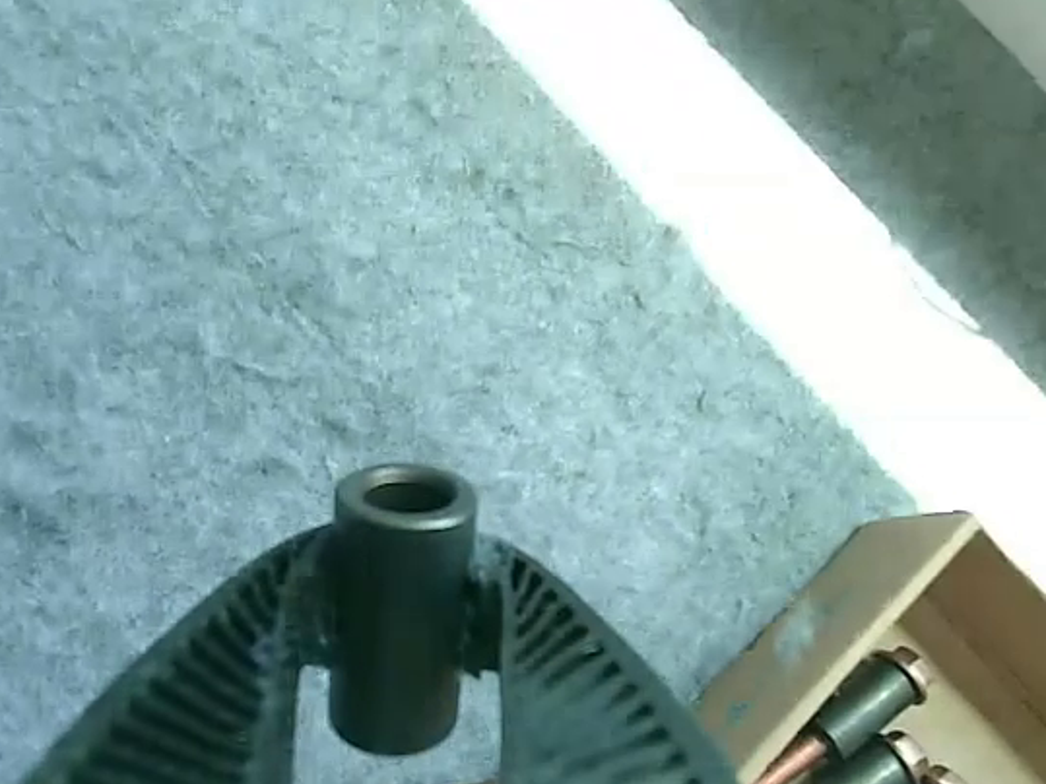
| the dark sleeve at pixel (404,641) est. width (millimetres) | 19 |
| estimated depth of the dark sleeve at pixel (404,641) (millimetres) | 114 |
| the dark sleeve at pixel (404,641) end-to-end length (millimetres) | 39 |
